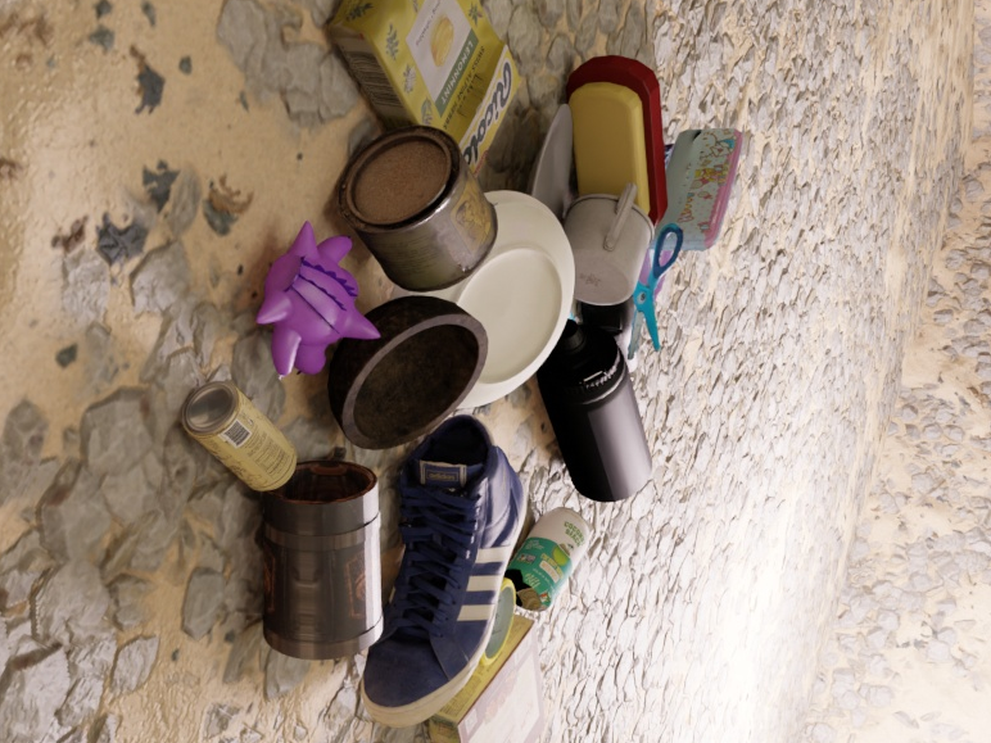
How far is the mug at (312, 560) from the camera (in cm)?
79.8
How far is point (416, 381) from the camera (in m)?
0.799
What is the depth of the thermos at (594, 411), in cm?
113.3
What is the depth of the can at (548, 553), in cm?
113.7
